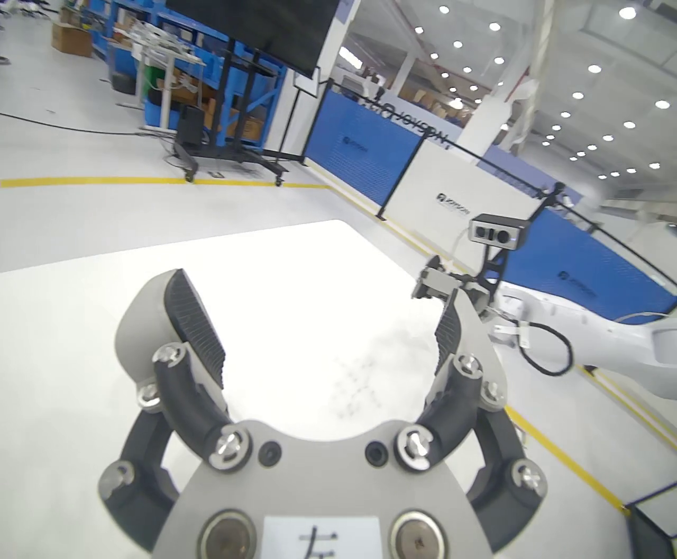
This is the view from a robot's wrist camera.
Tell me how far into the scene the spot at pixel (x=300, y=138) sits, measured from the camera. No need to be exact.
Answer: roughly 3.6 m
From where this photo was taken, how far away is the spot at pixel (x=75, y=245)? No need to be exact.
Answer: roughly 1.2 m
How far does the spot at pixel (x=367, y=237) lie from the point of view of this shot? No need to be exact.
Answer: roughly 2.8 m
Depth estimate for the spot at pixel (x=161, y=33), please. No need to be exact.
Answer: roughly 2.1 m
